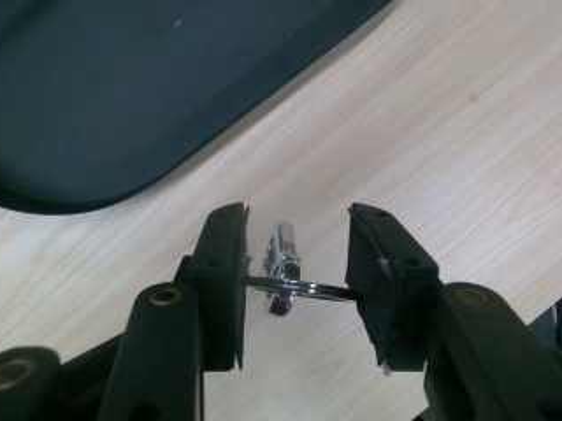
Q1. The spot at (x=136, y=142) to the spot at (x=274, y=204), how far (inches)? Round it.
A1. 3 in.

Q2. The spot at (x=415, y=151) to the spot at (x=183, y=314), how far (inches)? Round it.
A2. 8 in.

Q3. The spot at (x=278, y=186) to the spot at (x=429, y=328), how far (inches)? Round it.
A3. 6 in.

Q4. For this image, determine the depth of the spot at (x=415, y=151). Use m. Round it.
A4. 0.23 m.

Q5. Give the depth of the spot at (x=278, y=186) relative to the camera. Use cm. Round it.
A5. 22 cm.

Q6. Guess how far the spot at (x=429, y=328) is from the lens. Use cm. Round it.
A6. 8 cm.

